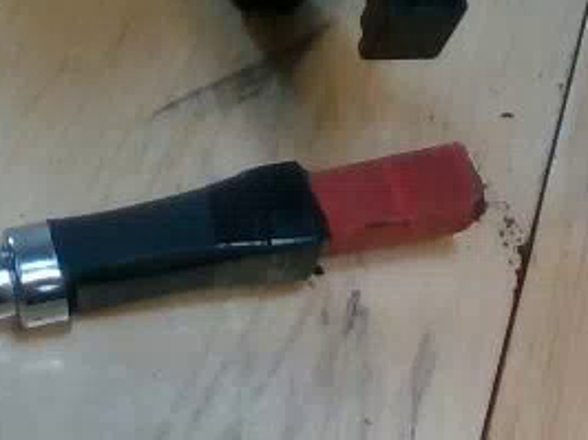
Q1. Camera distance of the surface at <584, 18> in millimetres?
A1. Close to 446 millimeters.

Q2. Find the distance between the surface at <434, 180> and the camera. [millimetres]
A2. Maybe 373 millimeters.

Q3. Tell me if the surface at <124, 414> is farther away than the surface at <78, 9>. True or false?
A3. False

Q4. What's the distance from my viewpoint to the surface at <244, 343> in millimetres?
A4. I'd say 360 millimeters.

Q5. Range to the surface at <158, 385> in millimetres?
A5. Looks like 348 millimeters.

